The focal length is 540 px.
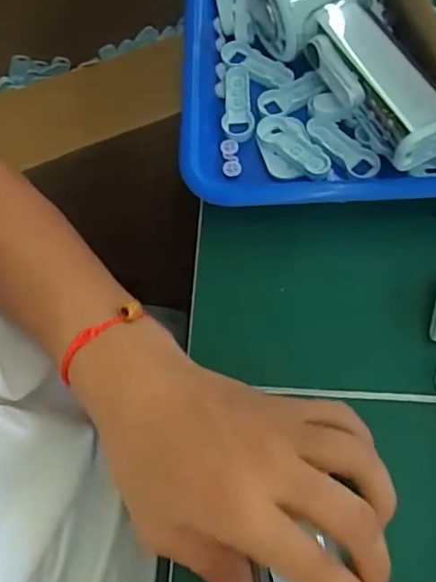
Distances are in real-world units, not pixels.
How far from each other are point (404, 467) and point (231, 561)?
0.098 meters

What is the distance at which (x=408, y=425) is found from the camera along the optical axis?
10.71 inches

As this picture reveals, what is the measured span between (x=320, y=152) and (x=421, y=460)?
169 millimetres

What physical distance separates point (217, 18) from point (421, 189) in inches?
6.80

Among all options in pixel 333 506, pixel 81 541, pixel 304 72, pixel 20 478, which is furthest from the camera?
pixel 304 72

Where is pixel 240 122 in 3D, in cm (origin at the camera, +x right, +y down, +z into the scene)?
(1.4, -10.3, 32.2)

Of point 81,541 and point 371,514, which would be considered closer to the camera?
point 371,514

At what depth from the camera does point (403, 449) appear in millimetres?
272

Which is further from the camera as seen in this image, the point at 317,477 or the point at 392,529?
the point at 392,529

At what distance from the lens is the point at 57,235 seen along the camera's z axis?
0.283 metres

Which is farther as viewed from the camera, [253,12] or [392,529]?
[253,12]

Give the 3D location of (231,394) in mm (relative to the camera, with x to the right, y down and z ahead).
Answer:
(7, 46, 250)

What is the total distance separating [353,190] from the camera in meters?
0.276

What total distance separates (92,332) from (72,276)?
3.5 centimetres

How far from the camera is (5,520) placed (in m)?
0.242

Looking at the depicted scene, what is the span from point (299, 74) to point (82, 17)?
66.2 cm

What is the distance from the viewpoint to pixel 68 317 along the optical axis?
0.850 feet

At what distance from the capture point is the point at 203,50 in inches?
12.72

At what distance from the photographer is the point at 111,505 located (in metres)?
0.290

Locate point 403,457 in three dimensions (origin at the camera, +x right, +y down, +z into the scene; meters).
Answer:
(0.091, 0.081, 0.271)

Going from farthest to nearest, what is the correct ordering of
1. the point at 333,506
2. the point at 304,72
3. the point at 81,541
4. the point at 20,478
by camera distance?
the point at 304,72 > the point at 81,541 > the point at 20,478 > the point at 333,506

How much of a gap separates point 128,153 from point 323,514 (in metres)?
0.436

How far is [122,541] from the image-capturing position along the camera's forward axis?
29.1cm
